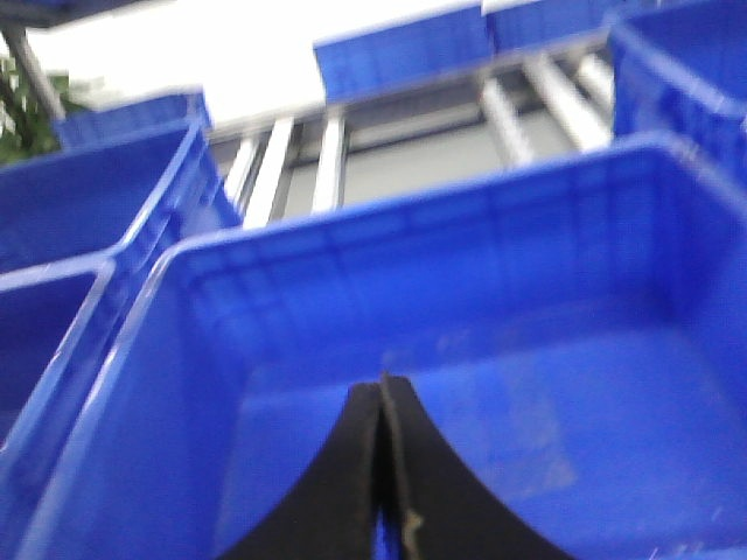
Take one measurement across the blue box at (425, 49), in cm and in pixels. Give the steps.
Actual size ≈ 41.5 cm
Endpoints: (322, 75), (486, 35)
Size in the image = √((486 - 322)² + (75 - 35)²) = 169 px
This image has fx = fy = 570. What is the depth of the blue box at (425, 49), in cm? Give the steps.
Distance from the camera = focal length · actual size / size in the image = 570 · 41.5 / 169 = 140.0 cm
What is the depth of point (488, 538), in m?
0.06
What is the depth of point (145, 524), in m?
0.38
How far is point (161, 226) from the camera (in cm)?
60.1
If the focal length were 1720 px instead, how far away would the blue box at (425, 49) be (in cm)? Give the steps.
Distance from the camera = focal length · actual size / size in the image = 1720 · 41.5 / 169 = 422.4 cm
